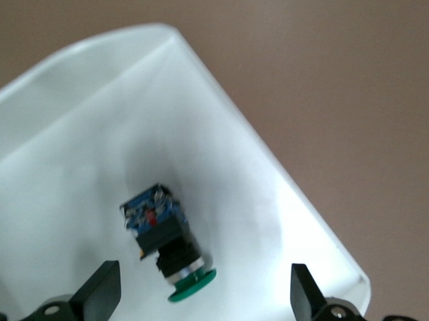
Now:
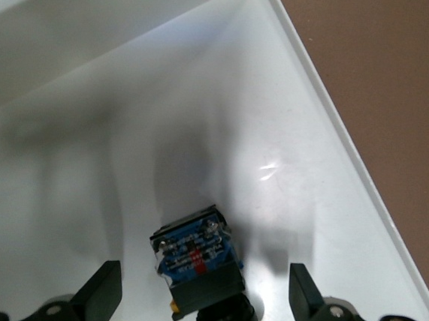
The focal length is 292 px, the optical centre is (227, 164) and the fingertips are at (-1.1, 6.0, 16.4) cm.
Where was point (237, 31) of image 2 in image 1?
[166, 74]
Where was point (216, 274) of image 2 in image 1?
[163, 224]
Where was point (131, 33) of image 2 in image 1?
[95, 87]
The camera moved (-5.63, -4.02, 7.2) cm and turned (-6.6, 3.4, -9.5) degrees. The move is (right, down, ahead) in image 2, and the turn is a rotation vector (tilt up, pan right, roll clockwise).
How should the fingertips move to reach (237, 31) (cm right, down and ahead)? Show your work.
Match in image 1: (166, 74)
Lens distortion: small
Corrected for the turn = (166, 74) rotated by (6.6, -3.4, 9.5) degrees = (164, 23)
Disparity in x = 164 - 237 = -73 px
Pixels from centre = 164 - 227 = -63 px
Depth = (focal length * move right - pixels from centre * move ahead) / disparity = (292 * (-5.63) - (-63) * 7.2) / (-73) = (-1643.96 - (-453.6)) / (-73) = -1190.36 / (-73) = 16.3 cm
Right of the camera = (x - centre x) * depth / focal length = (237 - 227) * 16.3 / 292 = 0.6 cm
Down from the camera = (y - centre y) * depth / focal length = (31 - 164) * 16.3 / 292 = -7.4 cm
From the fingertips = (right, down, depth) - fingertips = (0.6, -7.4, 16.3) - (-1.1, 6.0, 16.4) = (1.7, -13.4, -0.1) cm
Between the fingers? no
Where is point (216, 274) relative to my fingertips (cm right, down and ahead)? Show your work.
Match in image 1: (163, 224)
Lens distortion: small
Corrected for the turn = (163, 224) rotated by (6.6, -3.4, 9.5) degrees = (139, 178)
Disparity in y = 178 - 274 = -96 px
Pixels from centre = 178 - 164 = 14 px
Depth = (focal length * move down - pixels from centre * move ahead) / disparity = (292 * (-4.02) - 14 * 7.2) / (-96) = (-1173.84 - 100.8) / (-96) = -1274.64 / (-96) = 13.3 cm
Right of the camera = (x - centre x) * depth / focal length = (216 - 227) * 13.3 / 292 = -0.5 cm
Down from the camera = (y - centre y) * depth / focal length = (274 - 164) * 13.3 / 292 = 5.0 cm
From the fingertips = (right, down, depth) - fingertips = (-0.5, 5.0, 13.3) - (-1.1, 6.0, 16.4) = (0.6, -1.0, -3.1) cm
Between the fingers? maybe
